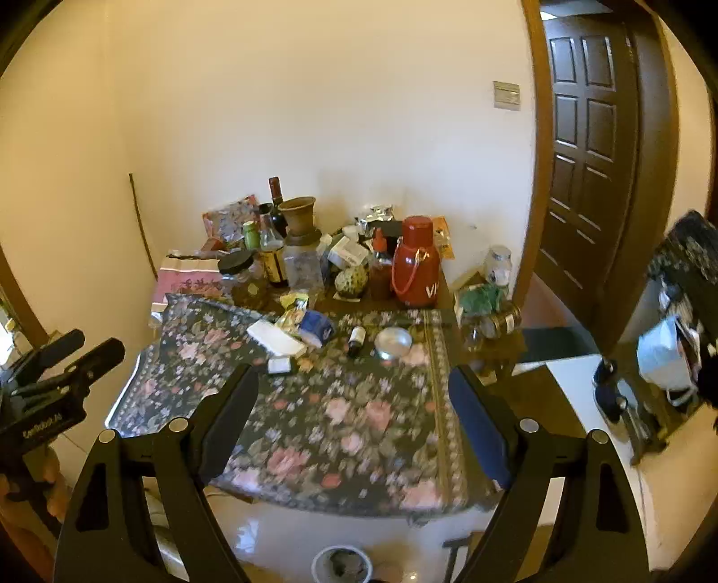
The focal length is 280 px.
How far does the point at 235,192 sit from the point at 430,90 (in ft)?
2.296

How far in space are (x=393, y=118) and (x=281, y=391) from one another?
2.442ft

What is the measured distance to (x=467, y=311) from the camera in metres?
0.810

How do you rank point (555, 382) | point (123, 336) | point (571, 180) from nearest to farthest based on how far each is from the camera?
point (555, 382) < point (123, 336) < point (571, 180)

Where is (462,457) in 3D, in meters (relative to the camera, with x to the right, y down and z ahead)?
(0.163, 0.233, 0.329)

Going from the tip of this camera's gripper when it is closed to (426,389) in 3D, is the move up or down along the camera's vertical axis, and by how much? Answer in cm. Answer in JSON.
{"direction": "down", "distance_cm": 12.1}

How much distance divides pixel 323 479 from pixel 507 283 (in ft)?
2.691

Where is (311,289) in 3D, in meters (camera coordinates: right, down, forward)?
(-0.095, -0.020, 0.665)

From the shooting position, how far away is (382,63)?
1.820 ft

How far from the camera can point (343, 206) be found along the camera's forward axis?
846 mm

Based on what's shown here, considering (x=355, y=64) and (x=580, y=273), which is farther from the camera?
(x=580, y=273)

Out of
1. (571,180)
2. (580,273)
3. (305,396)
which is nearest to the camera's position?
(305,396)

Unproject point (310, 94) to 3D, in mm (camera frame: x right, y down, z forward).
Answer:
(-115, -583, 634)

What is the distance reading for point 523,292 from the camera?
93.3 cm

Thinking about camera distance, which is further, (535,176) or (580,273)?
(580,273)

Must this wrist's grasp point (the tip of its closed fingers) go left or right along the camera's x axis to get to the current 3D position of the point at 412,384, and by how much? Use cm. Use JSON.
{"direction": "right", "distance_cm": 10.6}

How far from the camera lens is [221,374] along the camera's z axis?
1.696 feet

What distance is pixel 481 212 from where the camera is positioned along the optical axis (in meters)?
0.794

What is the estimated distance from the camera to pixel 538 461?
0.178 feet

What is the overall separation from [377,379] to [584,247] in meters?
1.637

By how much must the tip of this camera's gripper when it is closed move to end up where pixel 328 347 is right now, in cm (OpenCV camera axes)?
(-4.5, 6.4, 42.1)

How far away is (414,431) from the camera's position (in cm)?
38.1

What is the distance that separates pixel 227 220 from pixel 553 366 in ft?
5.411

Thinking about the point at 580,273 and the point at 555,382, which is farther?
the point at 580,273

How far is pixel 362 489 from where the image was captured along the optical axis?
1.044 feet

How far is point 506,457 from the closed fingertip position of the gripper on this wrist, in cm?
8.2

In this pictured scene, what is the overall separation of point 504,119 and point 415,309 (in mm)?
629
